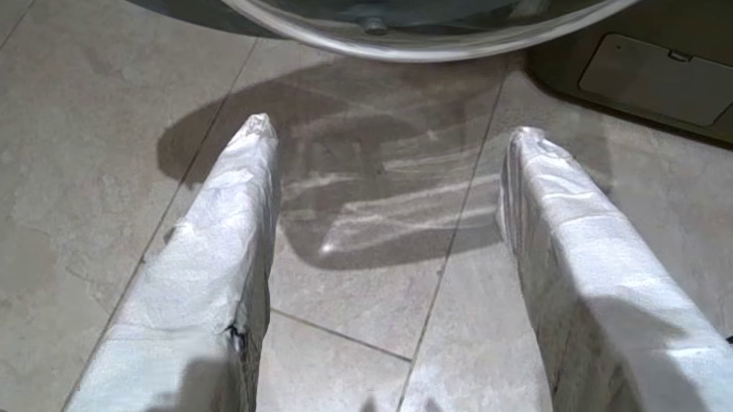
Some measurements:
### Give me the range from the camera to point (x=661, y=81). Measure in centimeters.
About 77.1 centimeters

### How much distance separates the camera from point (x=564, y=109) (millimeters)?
About 871 millimeters

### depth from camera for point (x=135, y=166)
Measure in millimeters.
About 828 millimeters

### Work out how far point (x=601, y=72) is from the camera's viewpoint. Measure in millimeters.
About 795 millimeters

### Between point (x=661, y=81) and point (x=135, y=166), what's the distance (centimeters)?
About 65.1 centimeters

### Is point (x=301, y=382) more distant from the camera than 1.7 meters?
Nope

